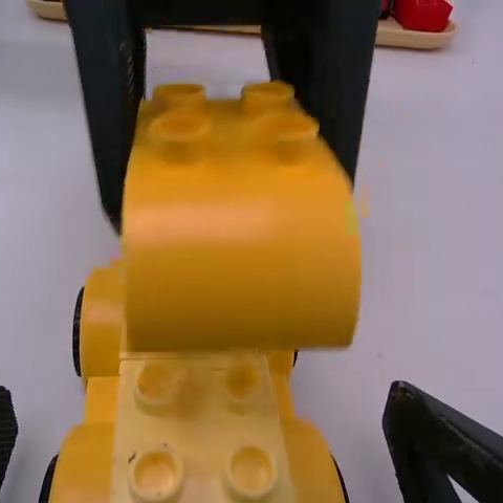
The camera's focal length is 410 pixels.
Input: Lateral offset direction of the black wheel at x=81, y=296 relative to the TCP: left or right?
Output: left
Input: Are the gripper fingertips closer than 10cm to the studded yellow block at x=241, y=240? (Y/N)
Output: Y.
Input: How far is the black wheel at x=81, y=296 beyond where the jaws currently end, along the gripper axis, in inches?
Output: 1.0
